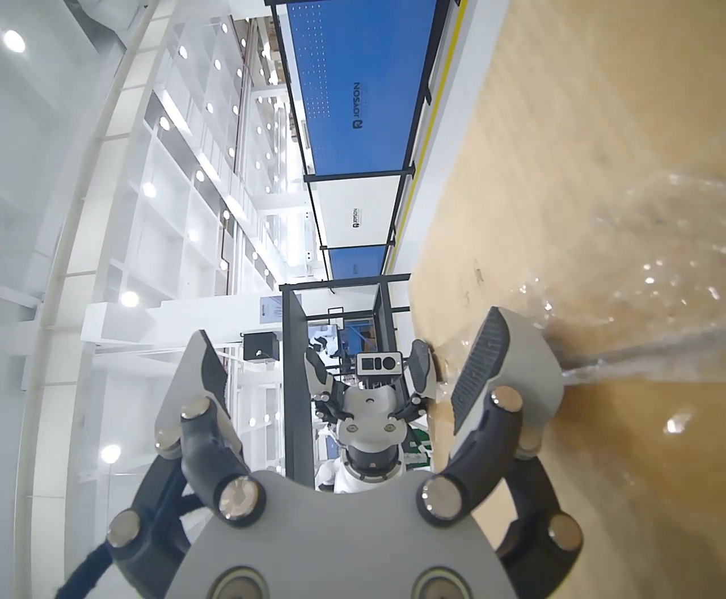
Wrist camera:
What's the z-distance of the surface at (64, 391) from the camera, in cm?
249.6 cm
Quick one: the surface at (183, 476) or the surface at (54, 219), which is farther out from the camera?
the surface at (54, 219)
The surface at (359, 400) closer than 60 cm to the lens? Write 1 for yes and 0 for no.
1
